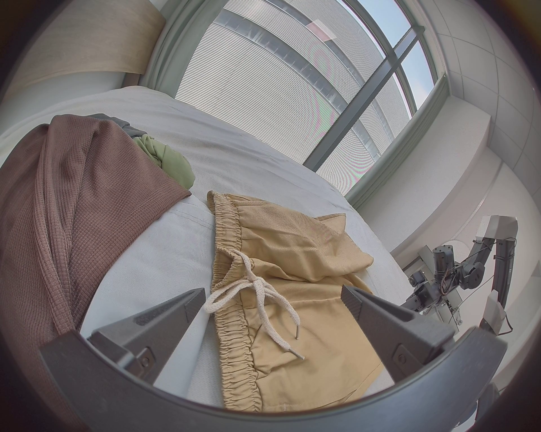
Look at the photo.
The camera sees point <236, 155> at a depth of 443 mm.
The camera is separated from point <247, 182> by 357 mm.
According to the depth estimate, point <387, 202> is 1661 mm from the camera.
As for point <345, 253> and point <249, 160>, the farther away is point <249, 160>.
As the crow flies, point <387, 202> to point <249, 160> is 2046 mm.
